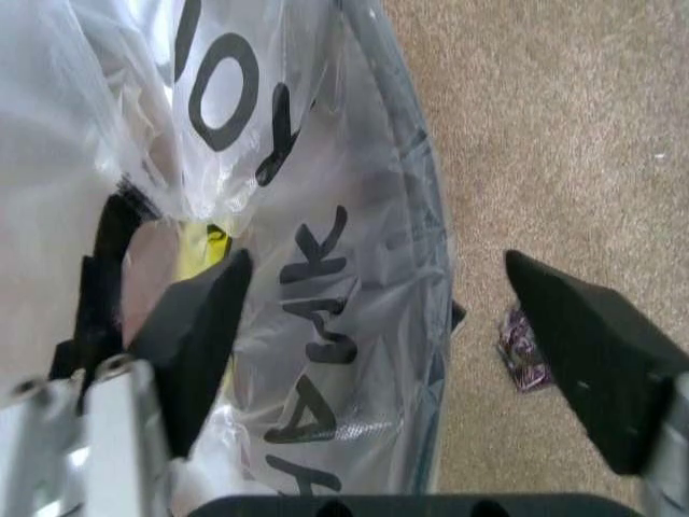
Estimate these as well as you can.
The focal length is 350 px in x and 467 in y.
Estimate the distance between the camera and point (544, 59). Tell me briefly.
Along the camera's viewing axis, point (544, 59) is 0.332 metres out.

Say the depth of point (561, 138). Answer in a sentence.
The estimated depth of point (561, 138) from the camera is 0.327 metres.

Straight-line distance, point (463, 46) to point (656, 79)? Tell me briefly.
Point (463, 46) and point (656, 79) are 0.171 metres apart.

